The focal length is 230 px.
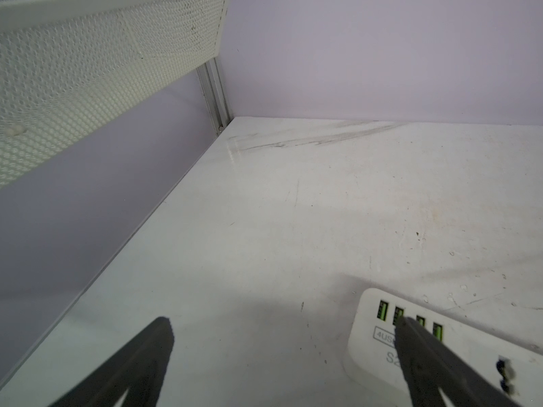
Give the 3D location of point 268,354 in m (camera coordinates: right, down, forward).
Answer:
(-0.002, 0.102, 0.166)

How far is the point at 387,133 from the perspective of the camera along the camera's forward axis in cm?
34.2

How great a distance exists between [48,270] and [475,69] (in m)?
0.589

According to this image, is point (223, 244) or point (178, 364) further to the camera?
point (223, 244)

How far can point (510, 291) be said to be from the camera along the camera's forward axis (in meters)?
0.163

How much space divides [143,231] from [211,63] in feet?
1.079

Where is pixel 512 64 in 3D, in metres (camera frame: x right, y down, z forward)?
(0.340, -0.183, 0.293)

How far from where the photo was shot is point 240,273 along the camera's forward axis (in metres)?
0.217

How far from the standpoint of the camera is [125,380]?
72mm

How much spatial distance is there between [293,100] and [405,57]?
19.7 centimetres

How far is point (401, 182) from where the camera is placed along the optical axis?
0.263m

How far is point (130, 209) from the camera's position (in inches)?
12.96

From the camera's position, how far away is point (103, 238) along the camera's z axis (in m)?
0.300

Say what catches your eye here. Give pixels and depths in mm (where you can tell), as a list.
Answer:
- green USB ports (383, 309): 160 mm
- flat white plastic power strip (466, 355)
- table (318, 211): 253 mm

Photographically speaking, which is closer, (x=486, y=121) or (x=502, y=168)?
(x=502, y=168)

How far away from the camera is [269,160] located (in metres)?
0.342

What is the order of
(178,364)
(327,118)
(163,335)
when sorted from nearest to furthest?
1. (163,335)
2. (178,364)
3. (327,118)

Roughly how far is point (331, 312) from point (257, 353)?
62 millimetres
